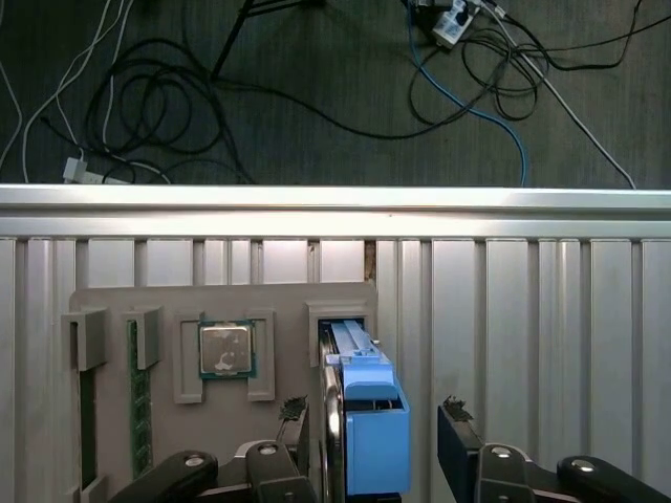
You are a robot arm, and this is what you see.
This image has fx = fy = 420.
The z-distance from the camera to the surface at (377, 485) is 131 mm.
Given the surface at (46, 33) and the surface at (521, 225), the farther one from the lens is the surface at (46, 33).
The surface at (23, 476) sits 276 mm from the camera.
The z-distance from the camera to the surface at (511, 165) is 1163 mm.
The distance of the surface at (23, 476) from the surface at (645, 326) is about 450 mm.
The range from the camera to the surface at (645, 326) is 302 mm.
